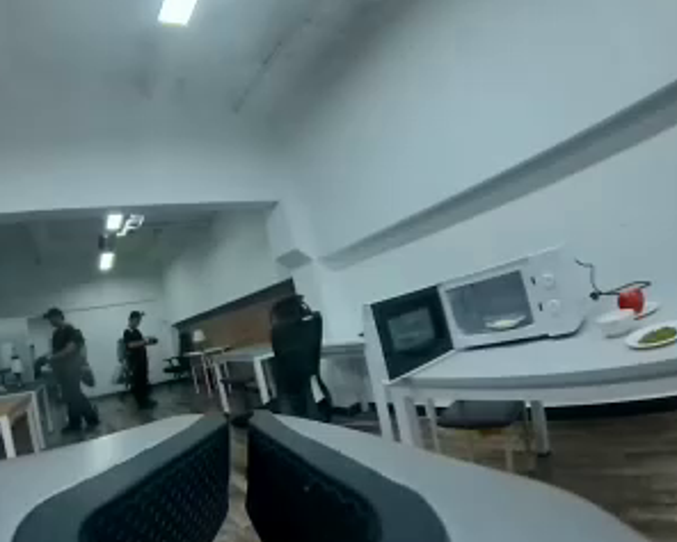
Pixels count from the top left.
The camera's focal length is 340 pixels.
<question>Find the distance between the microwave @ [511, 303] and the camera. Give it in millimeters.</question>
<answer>1121 mm</answer>
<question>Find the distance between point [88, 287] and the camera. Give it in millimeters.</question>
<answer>4050 mm</answer>
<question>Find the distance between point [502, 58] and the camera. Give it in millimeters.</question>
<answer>1807 mm</answer>
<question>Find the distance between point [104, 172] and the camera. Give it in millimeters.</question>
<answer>2224 mm</answer>
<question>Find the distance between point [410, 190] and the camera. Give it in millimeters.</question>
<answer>2459 mm</answer>
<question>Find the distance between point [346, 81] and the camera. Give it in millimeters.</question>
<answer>2655 mm</answer>
